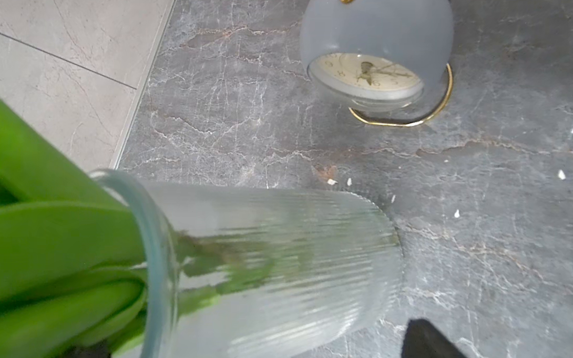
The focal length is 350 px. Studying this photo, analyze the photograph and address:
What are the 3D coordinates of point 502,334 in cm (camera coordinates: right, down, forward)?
(12.2, 8.0, 22.2)

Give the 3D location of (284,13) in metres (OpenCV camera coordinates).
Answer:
(-0.003, -0.147, 0.319)

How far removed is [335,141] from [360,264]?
107mm

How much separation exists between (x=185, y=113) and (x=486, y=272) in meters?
0.293

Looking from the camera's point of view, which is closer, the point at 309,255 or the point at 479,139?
the point at 309,255

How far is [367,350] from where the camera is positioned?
257 mm

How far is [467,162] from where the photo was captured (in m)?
0.236

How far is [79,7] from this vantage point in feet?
1.274

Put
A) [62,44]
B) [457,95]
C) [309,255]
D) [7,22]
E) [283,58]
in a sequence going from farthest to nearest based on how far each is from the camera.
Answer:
[62,44], [7,22], [283,58], [457,95], [309,255]

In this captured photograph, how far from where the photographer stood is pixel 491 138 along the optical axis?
0.758 ft

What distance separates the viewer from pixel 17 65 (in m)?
0.362

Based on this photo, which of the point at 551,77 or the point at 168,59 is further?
the point at 168,59

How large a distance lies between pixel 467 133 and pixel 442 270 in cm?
8.4

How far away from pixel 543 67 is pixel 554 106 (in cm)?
2.4

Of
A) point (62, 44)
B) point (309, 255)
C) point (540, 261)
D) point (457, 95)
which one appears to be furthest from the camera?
point (62, 44)

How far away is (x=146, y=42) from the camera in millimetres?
473

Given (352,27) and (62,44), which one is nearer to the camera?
(352,27)

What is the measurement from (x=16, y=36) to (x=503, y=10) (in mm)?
456

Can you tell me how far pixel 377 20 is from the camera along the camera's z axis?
175mm

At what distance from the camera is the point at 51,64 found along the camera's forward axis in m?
0.388

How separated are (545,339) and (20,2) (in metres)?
0.513

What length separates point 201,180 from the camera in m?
0.347

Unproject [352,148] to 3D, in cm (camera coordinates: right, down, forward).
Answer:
(5.0, -2.3, 27.5)
